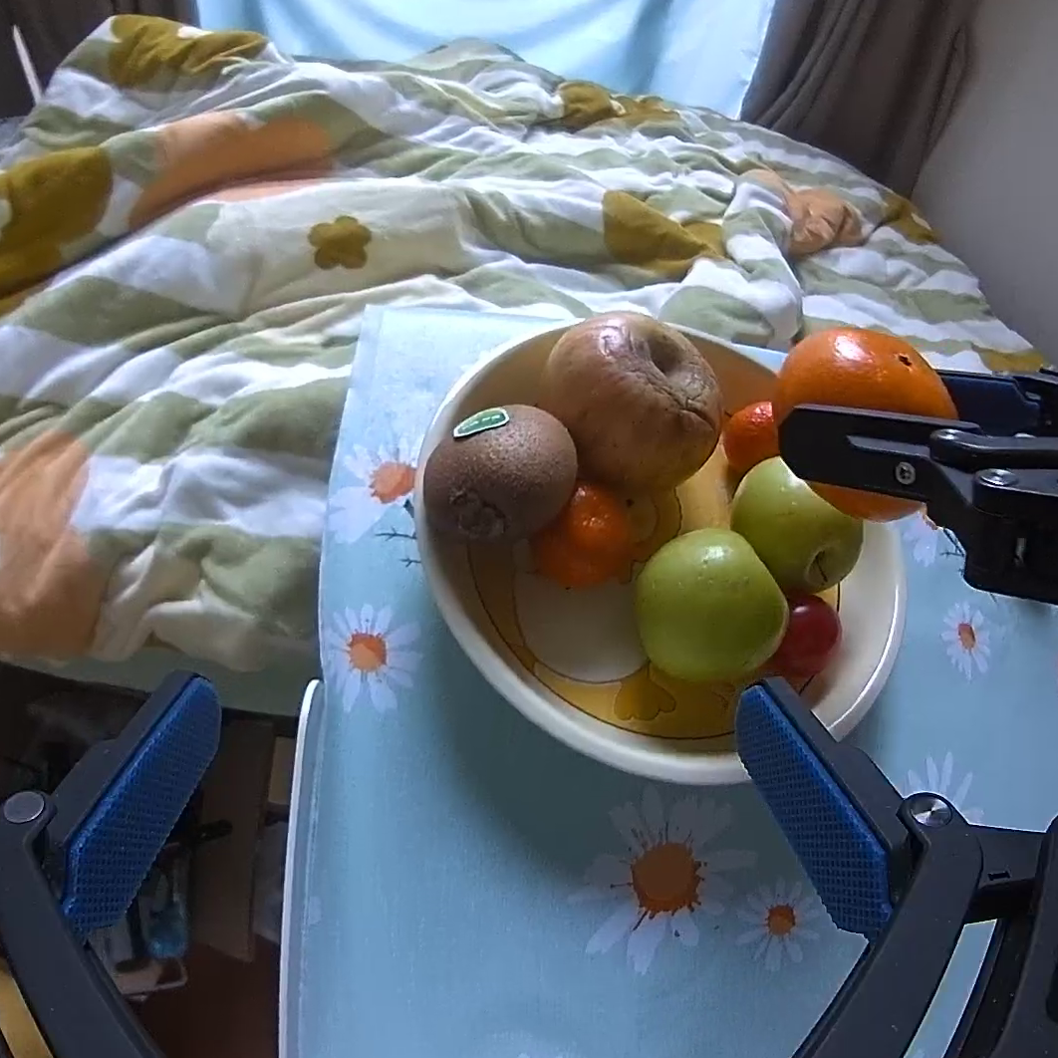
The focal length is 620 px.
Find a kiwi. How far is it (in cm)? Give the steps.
Location: (498, 479)
Edges: (423, 473), (576, 473)
Span in the image = 576 - 423 = 153 px
Actual span: about 4.8 cm
Depth = focal length * actual span / span in the image = 620 * 4.8 / 153 = 19.5 cm
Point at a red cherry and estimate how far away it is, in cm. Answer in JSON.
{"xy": [809, 646], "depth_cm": 19.2}
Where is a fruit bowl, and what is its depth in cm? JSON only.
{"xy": [565, 655], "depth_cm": 20.9}
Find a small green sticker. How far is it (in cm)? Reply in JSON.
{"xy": [493, 415], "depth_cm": 19.6}
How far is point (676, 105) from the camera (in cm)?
98.4
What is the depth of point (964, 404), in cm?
14.3
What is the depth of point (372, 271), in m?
0.60
